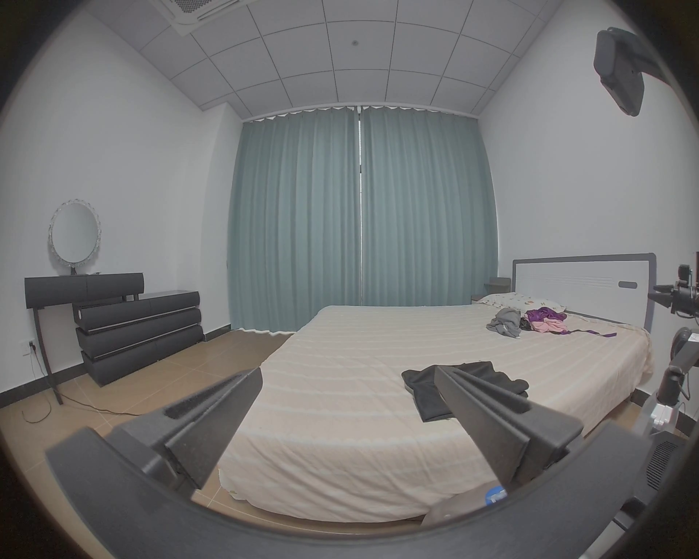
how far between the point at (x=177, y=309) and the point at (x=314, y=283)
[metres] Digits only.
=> 1.42
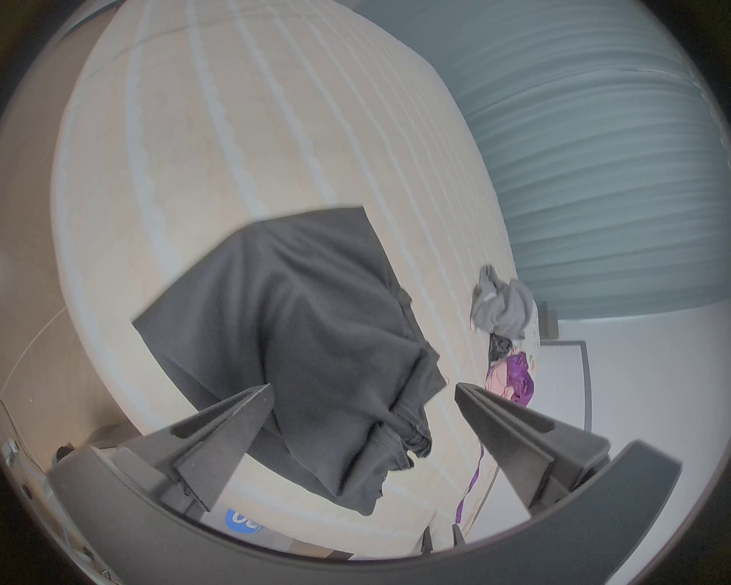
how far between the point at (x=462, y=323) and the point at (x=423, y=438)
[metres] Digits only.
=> 0.24
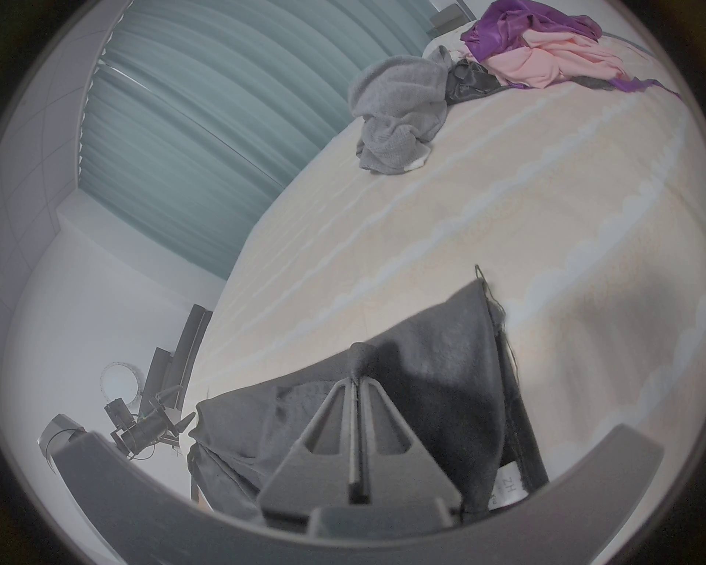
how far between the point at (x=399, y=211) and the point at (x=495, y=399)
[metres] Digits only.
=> 0.17
